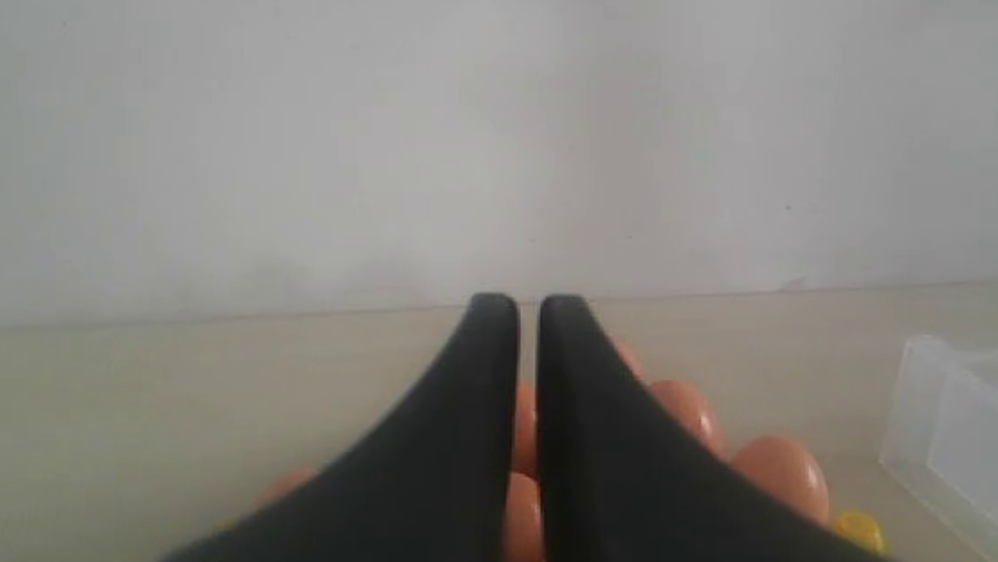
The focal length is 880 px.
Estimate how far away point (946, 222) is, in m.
0.665
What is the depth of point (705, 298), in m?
0.645
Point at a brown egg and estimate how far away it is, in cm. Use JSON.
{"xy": [775, 463], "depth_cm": 33.1}
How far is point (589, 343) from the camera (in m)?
0.096
